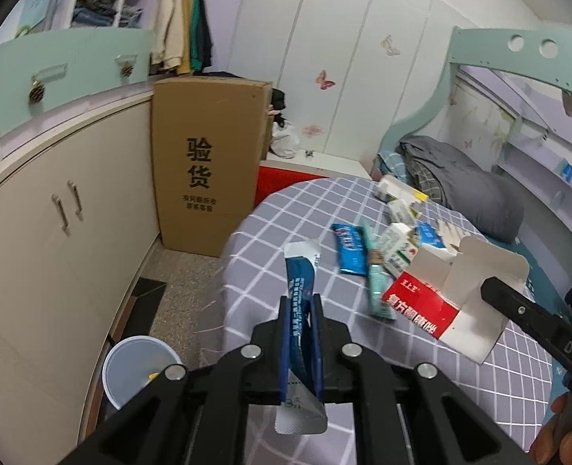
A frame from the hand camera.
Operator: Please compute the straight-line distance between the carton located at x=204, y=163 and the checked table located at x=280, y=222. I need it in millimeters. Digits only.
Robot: 720
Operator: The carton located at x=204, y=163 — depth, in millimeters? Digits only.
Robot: 912
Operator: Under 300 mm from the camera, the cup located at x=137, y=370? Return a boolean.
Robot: false
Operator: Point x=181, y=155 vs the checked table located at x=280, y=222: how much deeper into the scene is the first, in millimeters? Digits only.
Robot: 564
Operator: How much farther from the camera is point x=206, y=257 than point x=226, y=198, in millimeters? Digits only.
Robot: 179
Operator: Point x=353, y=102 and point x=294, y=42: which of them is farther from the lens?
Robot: point x=353, y=102
